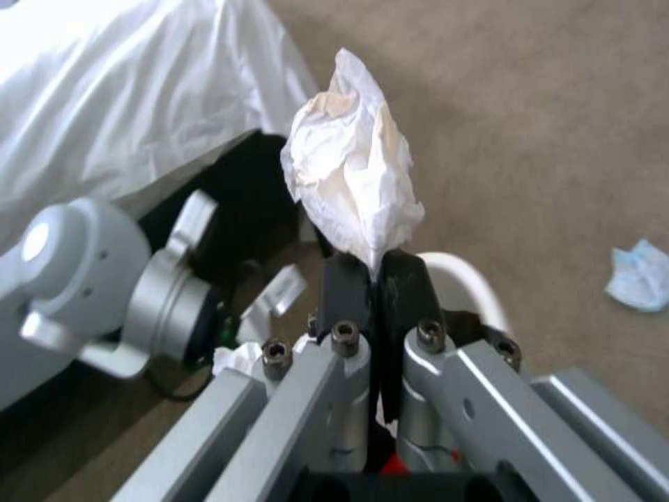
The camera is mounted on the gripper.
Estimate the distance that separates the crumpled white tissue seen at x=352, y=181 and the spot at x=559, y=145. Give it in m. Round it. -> 0.93 m
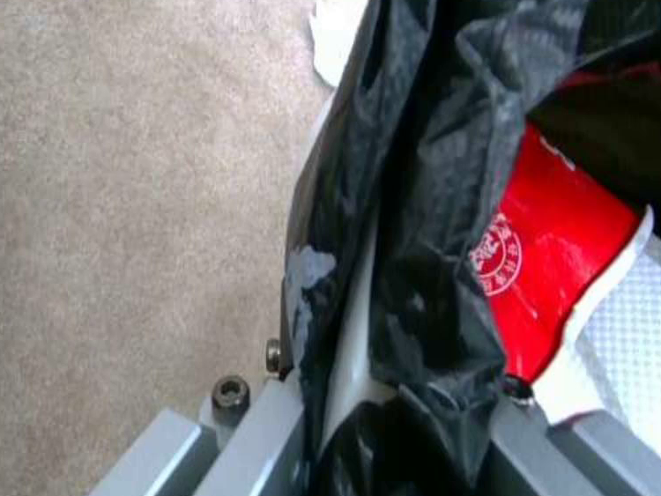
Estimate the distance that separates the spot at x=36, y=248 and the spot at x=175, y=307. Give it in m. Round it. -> 0.12 m
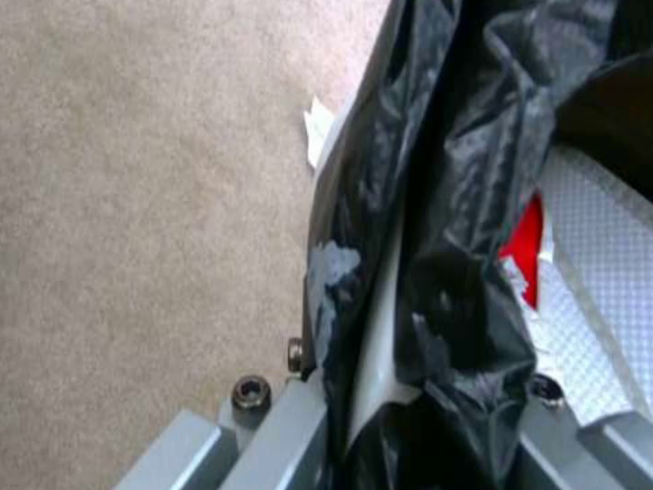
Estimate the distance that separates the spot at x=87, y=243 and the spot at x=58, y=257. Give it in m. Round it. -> 0.03 m
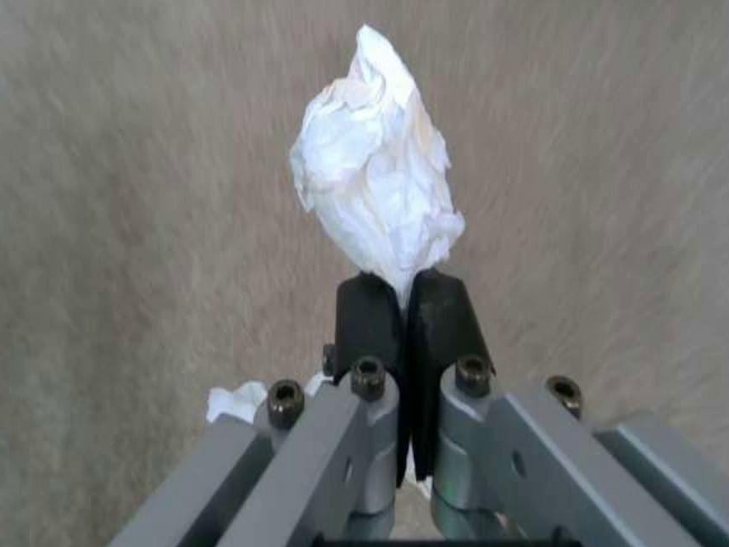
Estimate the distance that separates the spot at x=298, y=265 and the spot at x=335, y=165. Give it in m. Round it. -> 0.13 m
